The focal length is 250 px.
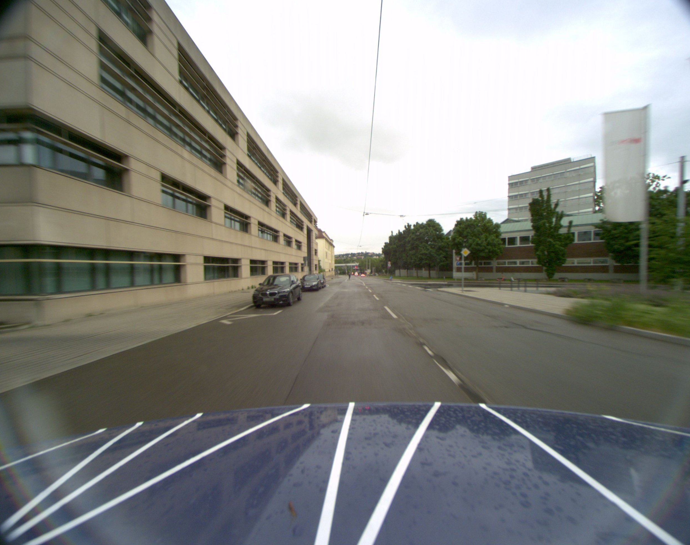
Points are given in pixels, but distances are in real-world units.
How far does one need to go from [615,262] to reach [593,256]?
2.33 m

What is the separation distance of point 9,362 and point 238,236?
1798cm

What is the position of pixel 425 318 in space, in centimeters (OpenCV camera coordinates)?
(266, 152, 826)

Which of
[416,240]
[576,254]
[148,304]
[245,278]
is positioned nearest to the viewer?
[148,304]

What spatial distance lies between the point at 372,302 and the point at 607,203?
422 inches

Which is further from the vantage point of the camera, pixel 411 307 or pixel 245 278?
pixel 245 278

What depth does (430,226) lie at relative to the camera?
167 feet

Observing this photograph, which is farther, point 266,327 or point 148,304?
point 148,304

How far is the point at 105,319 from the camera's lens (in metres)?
9.73

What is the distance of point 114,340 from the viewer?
7038mm

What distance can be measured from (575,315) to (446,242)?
148 feet

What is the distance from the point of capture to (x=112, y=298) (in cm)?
1073

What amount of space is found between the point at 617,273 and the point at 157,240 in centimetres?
5029

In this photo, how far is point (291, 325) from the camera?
326 inches

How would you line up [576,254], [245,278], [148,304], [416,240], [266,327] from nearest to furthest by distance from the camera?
[266,327]
[148,304]
[245,278]
[576,254]
[416,240]

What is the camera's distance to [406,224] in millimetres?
63017

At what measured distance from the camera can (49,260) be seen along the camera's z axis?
917 cm

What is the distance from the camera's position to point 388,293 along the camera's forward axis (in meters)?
17.1

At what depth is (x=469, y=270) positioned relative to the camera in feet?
153

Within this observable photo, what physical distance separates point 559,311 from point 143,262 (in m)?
18.4

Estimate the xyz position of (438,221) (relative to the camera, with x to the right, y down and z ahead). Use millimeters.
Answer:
(19682, -10630, 52990)

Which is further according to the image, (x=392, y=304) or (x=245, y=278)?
(x=245, y=278)

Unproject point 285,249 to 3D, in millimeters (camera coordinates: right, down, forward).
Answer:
(-8729, -3387, 37645)
